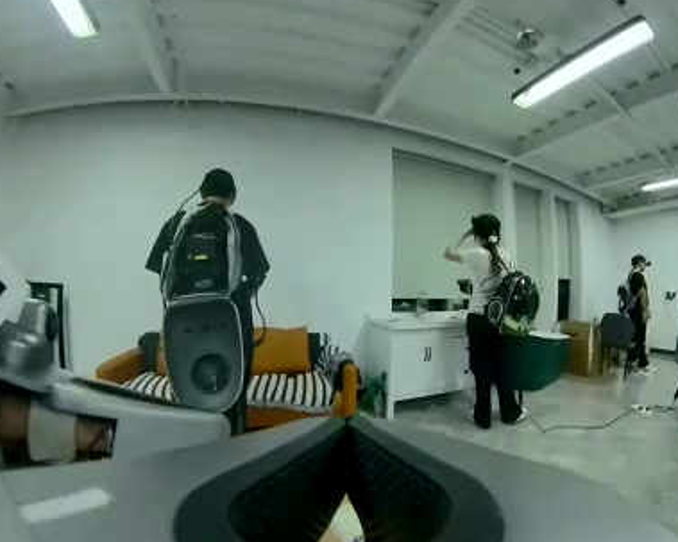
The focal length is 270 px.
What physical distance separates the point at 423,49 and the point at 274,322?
241.6cm

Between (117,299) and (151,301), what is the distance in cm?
33.0

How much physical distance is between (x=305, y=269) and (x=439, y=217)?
1.679 m

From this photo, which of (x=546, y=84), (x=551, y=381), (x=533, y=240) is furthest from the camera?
(x=533, y=240)

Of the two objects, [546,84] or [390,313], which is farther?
[390,313]

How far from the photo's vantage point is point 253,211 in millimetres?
2329

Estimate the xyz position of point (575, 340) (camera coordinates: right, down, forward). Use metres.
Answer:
(2.948, 0.840, 2.650)

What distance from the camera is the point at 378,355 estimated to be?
7.344 feet

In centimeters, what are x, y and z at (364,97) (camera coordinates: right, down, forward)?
(23.6, -170.9, 241.8)

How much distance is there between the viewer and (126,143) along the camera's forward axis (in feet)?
6.796

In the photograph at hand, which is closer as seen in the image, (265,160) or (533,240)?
(265,160)

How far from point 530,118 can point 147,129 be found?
386.9cm

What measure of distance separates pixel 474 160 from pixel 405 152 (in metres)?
0.953

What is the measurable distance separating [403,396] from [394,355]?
37.0 cm

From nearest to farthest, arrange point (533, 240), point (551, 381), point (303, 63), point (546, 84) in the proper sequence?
point (546, 84) → point (303, 63) → point (551, 381) → point (533, 240)

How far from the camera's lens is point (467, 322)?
76.47 inches

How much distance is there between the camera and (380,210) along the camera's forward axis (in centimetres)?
261.8

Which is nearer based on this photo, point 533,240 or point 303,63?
point 303,63

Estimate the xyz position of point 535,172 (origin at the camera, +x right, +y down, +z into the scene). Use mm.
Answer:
(2839, -1467, 3303)

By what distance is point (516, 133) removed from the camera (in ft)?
8.767

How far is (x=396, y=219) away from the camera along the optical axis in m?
2.834

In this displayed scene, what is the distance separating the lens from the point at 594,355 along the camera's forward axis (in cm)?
245.0

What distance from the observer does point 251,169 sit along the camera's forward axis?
7.710ft
